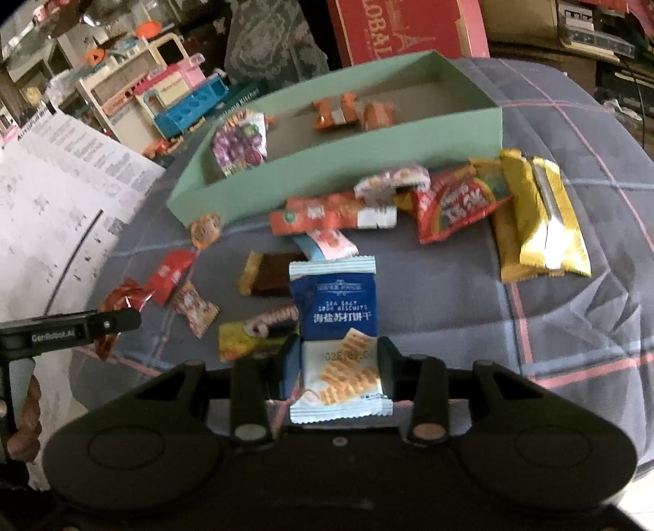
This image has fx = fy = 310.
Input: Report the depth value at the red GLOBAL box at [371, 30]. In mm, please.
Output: 519
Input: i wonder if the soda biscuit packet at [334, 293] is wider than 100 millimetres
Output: No.
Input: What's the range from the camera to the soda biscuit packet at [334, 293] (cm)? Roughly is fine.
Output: 16
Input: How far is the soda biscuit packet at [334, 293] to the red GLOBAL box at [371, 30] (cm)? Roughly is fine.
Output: 65
